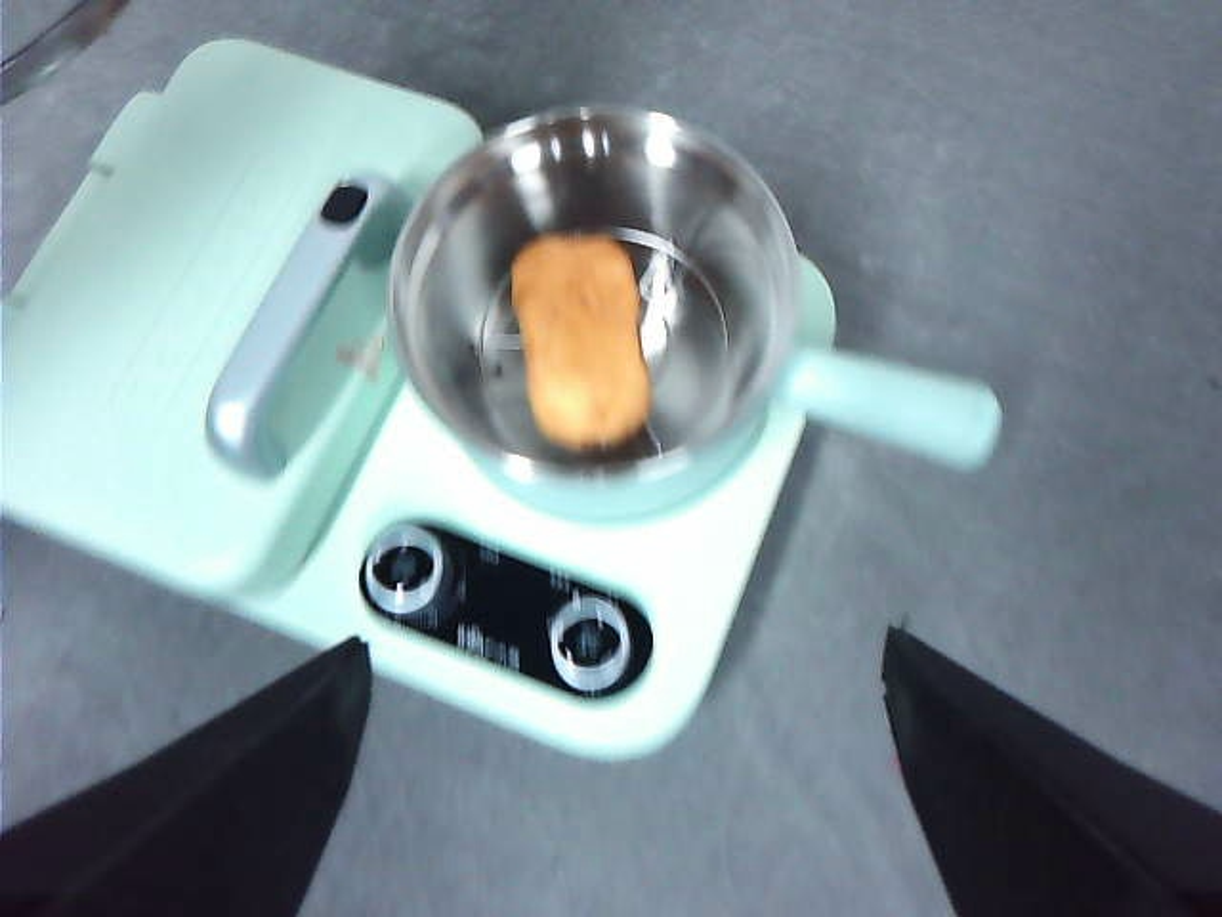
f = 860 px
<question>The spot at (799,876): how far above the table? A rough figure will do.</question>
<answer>about 0mm</answer>
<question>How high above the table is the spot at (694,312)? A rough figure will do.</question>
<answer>about 100mm</answer>
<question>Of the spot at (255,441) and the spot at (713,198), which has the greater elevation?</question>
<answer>the spot at (713,198)</answer>
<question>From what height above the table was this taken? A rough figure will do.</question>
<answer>about 432mm</answer>
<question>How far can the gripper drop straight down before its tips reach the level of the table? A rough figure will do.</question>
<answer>about 305mm</answer>
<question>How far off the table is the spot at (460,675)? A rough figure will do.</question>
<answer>about 54mm</answer>
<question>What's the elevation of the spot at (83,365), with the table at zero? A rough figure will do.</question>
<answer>about 89mm</answer>
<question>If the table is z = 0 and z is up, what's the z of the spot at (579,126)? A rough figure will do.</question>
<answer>about 147mm</answer>
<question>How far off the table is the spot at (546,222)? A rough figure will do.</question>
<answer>about 121mm</answer>
